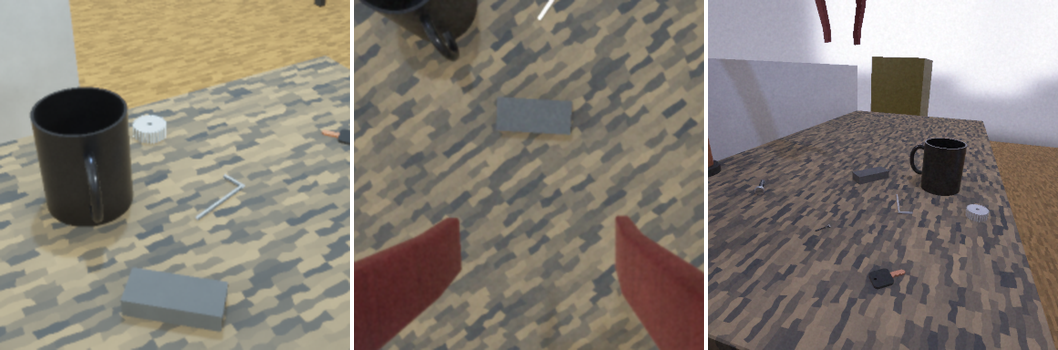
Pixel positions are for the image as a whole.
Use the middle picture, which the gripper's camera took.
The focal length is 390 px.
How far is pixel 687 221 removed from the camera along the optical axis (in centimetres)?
44.5

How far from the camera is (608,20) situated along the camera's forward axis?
0.433 meters

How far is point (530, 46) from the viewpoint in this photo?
44.7 cm

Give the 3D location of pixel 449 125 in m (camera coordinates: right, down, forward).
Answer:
(-0.091, -0.059, 0.470)

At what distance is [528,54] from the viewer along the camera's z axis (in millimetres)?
449

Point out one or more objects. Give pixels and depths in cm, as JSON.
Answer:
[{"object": "block", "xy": [533, 115], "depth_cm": 43.7}]

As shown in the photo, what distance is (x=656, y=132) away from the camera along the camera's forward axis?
43.8 centimetres

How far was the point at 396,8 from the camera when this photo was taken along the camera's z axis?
0.447m

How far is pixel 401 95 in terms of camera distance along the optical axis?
1.554ft

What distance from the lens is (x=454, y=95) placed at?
465 millimetres

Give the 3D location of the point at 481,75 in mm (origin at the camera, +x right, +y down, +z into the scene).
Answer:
(-53, -115, 459)
